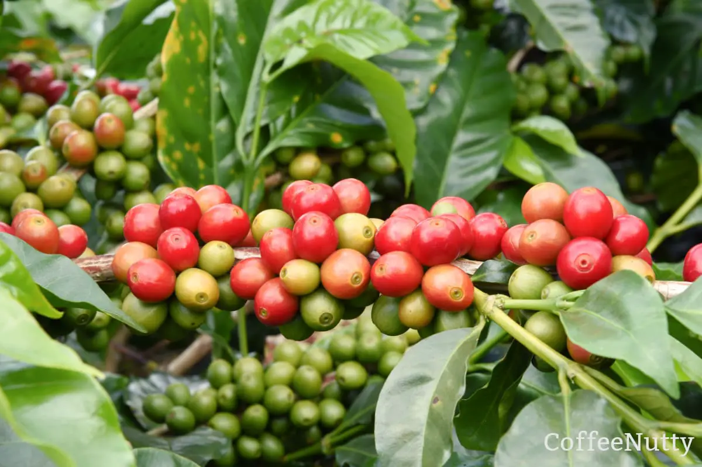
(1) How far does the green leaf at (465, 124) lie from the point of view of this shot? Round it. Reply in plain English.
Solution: It's about 0.44 m away.
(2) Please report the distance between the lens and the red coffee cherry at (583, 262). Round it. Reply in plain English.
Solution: Maybe 0.25 m.
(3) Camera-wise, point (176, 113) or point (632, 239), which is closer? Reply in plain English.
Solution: The closer one is point (632, 239).
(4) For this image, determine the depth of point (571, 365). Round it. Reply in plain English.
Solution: That's 0.25 m.
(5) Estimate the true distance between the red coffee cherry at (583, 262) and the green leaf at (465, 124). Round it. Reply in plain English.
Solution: The distance is about 0.20 m.
